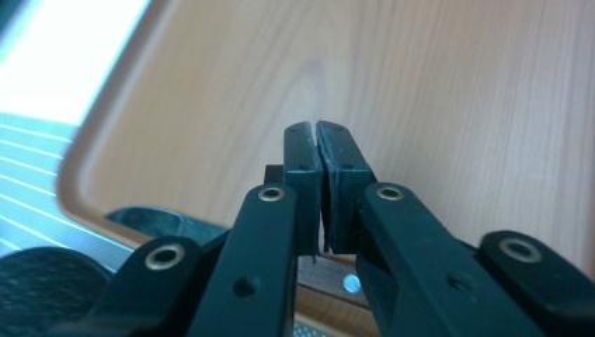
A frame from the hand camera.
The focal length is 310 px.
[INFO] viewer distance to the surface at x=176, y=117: 0.181 metres
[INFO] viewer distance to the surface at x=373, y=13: 0.159 metres
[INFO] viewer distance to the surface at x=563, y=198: 0.104 metres
